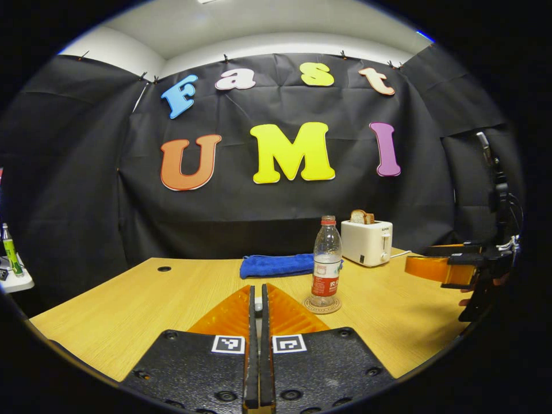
How far away from the viewer does the spot at (326, 266) sit? Answer: 0.316 m
Of the two, the spot at (365, 91) and the spot at (376, 275), which one is farther back? Answer: the spot at (365, 91)
Depth reading at the spot at (234, 246)? Answer: 0.700 m
At what distance from the camera does the spot at (126, 98) appear? Answer: 0.610 m
How far from the camera would you say the spot at (402, 168) is? Answer: 0.702 m
Distance, the spot at (402, 168) to the spot at (326, 266)? Answer: 0.720 m
Give the depth of the spot at (296, 190) relative to the camera. Answer: 0.716 m
